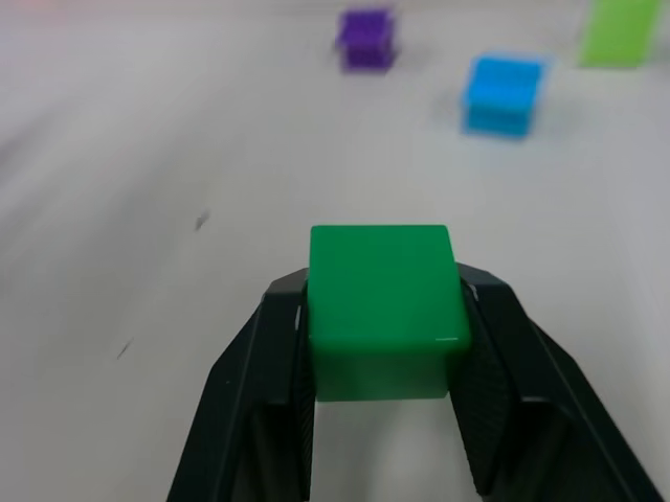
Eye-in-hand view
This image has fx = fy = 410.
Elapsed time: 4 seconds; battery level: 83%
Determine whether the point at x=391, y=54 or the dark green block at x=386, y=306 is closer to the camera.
The dark green block at x=386, y=306.
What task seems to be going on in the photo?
Picking up coloured blocks
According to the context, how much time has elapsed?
The elapsed time is 4 seconds.
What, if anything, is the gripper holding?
The gripper is holding a green block.
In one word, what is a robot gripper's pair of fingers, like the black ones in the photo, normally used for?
Grasping
